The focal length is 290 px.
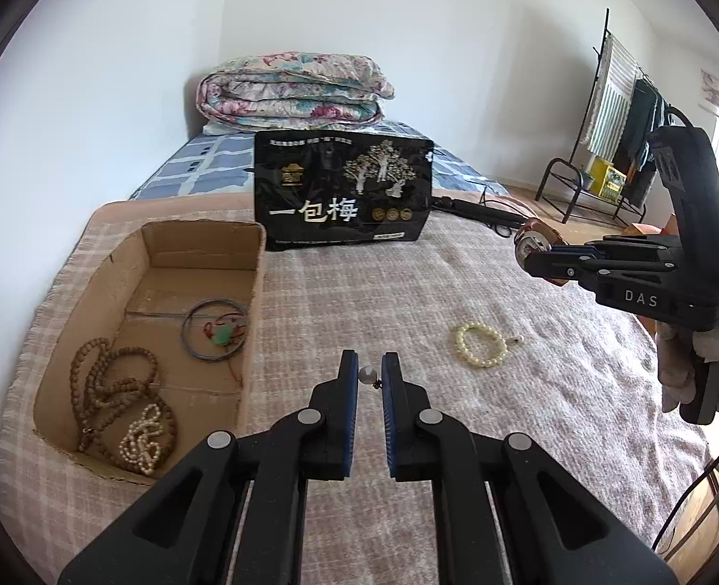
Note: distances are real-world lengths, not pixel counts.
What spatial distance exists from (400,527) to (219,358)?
0.198 meters

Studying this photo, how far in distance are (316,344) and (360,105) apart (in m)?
1.034

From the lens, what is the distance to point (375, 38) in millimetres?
1073

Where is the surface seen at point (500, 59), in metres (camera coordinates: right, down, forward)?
(0.865, -1.439, 1.202)

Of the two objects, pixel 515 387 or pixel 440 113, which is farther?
pixel 440 113

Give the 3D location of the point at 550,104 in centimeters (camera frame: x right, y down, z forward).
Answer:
(137.1, -135.1, 142.9)

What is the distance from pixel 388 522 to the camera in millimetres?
153

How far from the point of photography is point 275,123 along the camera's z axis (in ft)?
2.974

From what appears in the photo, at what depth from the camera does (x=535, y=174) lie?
1.838 meters

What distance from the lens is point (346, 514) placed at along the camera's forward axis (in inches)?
6.13

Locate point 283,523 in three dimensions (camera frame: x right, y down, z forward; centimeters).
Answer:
(-1.4, 4.3, 4.0)

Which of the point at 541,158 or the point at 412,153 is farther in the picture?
the point at 541,158

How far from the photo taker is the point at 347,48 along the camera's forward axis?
3.584 feet

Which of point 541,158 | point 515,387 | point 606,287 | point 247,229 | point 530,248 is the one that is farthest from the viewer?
point 541,158

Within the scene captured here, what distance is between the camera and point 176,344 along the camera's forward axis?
9.00 inches

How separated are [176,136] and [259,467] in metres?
1.044

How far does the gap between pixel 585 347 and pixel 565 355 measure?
0.054m

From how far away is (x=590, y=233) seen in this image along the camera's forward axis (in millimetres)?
1528

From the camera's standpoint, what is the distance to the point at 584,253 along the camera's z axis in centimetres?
15.1

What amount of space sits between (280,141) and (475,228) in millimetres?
359

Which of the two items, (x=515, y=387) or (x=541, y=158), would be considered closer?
(x=515, y=387)

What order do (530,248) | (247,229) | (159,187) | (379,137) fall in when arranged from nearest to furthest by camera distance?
1. (530,248)
2. (247,229)
3. (379,137)
4. (159,187)

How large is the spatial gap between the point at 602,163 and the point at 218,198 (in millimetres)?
2378
